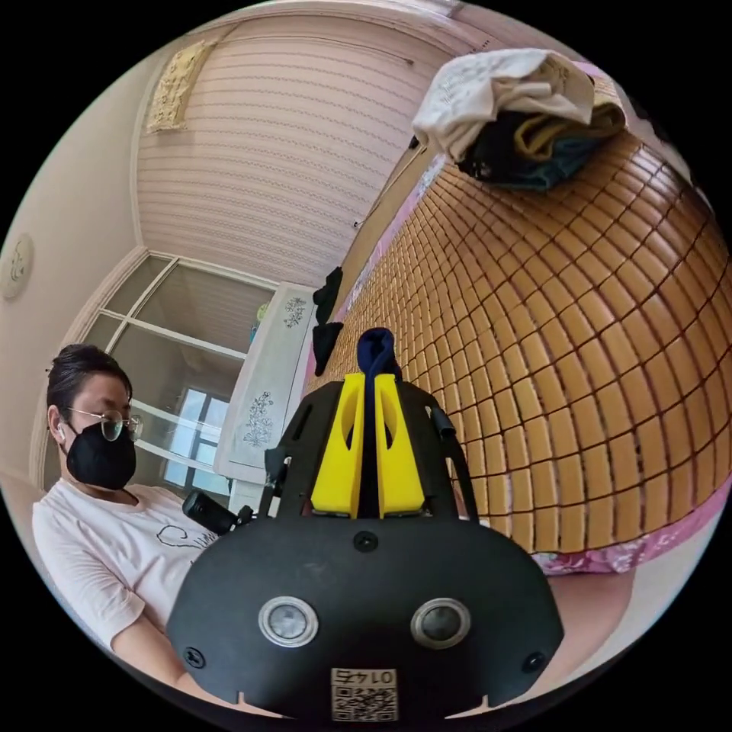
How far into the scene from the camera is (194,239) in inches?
57.67

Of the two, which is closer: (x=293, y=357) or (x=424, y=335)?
(x=424, y=335)

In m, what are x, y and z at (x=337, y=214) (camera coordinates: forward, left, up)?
(1.457, 0.214, 1.261)

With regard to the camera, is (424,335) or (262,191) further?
(262,191)

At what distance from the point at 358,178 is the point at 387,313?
4.753ft

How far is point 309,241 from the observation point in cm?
165.5

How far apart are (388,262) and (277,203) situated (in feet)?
4.630

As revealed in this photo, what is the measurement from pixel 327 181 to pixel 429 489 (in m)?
1.906

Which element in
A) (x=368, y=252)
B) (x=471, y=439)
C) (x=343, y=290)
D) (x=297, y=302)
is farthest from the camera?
(x=297, y=302)

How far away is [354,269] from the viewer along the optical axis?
1.217 meters

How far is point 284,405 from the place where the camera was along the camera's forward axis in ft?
4.818

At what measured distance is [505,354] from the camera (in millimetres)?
220

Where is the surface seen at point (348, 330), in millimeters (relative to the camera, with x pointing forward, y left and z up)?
(925, 69, 176)

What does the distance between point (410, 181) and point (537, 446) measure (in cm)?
108.7

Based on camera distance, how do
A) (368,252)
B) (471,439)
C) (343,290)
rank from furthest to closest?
(343,290)
(368,252)
(471,439)

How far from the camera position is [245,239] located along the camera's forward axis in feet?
5.131

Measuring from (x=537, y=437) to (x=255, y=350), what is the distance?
176.9 cm

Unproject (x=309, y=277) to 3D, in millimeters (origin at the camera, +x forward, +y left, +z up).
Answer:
(1982, 538, 925)

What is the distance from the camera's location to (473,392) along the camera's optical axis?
10.00 inches

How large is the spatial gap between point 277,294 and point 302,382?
960mm

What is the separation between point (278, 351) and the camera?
1.636 metres

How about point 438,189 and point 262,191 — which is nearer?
point 438,189

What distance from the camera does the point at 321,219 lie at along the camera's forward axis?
1488 mm
